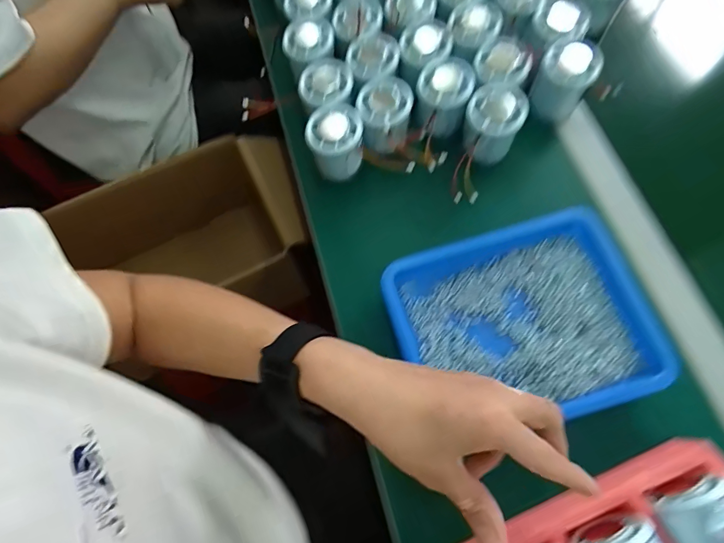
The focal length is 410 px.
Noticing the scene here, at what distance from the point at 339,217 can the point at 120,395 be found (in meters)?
0.28

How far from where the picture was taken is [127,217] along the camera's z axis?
0.64 m

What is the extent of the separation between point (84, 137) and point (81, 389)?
53.4 centimetres

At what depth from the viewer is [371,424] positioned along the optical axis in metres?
0.25

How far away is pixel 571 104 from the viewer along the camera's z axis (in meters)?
0.44

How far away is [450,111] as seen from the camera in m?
0.42

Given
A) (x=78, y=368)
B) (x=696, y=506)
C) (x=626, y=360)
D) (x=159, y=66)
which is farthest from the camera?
(x=159, y=66)

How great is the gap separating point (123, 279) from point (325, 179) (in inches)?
8.91

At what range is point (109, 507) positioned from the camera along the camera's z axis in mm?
204

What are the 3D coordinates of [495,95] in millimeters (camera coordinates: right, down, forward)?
(136, -178, 413)

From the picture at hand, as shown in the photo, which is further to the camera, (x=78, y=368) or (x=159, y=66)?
(x=159, y=66)

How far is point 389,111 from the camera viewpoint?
0.41 metres

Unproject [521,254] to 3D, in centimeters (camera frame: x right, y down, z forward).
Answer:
(15.9, -1.7, 40.6)

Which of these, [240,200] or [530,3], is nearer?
[530,3]

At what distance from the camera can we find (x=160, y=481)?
0.25 m

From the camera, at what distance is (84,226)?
616mm

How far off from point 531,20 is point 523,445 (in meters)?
0.44

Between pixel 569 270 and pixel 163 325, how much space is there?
367mm

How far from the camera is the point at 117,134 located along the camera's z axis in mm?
626

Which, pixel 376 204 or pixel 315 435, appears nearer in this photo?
pixel 315 435

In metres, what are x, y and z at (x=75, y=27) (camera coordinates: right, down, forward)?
(-0.337, -0.288, 0.480)

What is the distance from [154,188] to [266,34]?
28.1 centimetres

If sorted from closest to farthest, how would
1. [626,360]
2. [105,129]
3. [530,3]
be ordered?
[626,360]
[530,3]
[105,129]
